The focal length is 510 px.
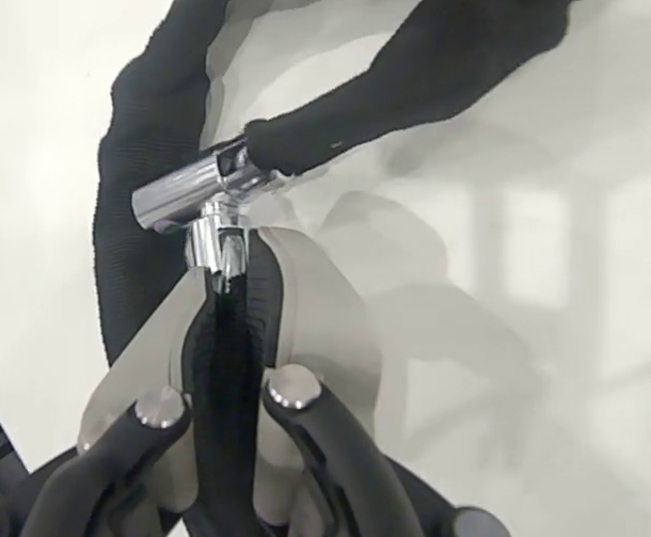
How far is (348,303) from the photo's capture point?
102 millimetres

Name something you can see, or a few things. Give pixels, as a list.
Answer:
- chrome cylinder (201, 187)

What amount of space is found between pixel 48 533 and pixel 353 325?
0.062m

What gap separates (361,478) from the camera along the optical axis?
75 mm

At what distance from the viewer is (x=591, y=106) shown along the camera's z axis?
0.436 ft

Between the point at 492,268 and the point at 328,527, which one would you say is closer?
the point at 328,527

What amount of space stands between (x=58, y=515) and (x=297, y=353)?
48mm

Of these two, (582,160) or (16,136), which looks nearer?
(582,160)

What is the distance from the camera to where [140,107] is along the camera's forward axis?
14.5 centimetres

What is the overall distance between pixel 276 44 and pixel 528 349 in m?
0.111

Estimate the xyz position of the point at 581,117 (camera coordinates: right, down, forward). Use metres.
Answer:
(0.060, -0.036, 0.134)

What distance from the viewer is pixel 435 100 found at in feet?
0.371

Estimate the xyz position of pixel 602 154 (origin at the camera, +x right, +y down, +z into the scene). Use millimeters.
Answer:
(64, -27, 134)

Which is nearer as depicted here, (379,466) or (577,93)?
(379,466)

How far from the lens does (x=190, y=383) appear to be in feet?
0.304

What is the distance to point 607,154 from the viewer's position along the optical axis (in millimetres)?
134

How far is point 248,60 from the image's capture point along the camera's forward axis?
0.525ft

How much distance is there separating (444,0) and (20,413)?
0.793ft
